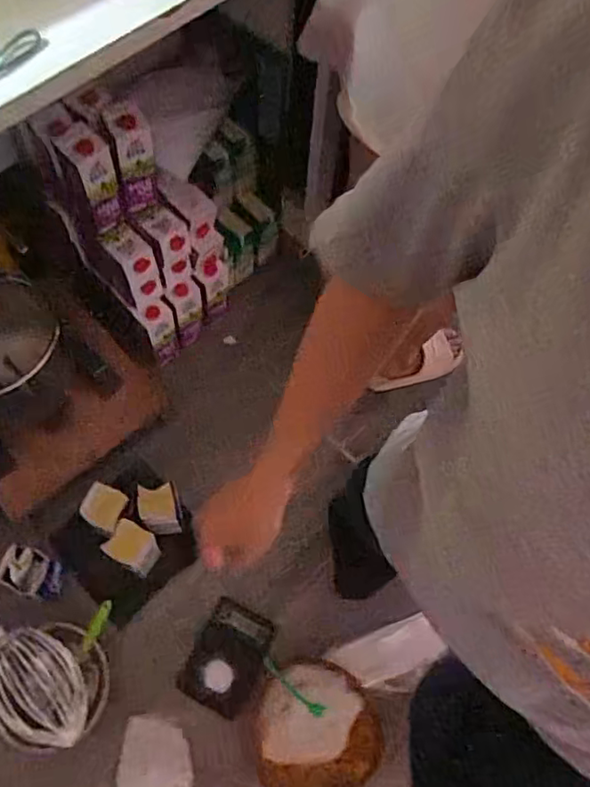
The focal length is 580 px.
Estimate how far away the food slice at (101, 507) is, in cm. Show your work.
Endpoints: (114, 487), (92, 527)
Real size ~ 9.0 cm
Size in pixels = sqrt((114 - 92)**2 + (527 - 487)**2) = 46 px
Depth = focal length * real size / size in pixels = 580 * 9.0 / 46 = 113.5 cm
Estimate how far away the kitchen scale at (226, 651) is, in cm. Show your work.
Endpoints: (255, 611), (201, 705)
Real size ~ 21.8 cm
Size in pixels = sqrt((255 - 201)**2 + (705 - 611)**2) = 108 px
Depth = focal length * real size / size in pixels = 580 * 21.8 / 108 = 117.1 cm
